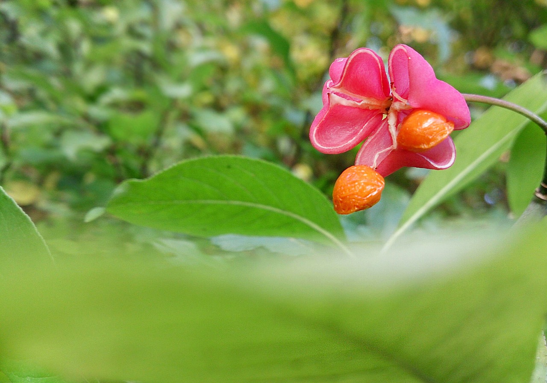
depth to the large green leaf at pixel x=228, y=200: 6.8 cm
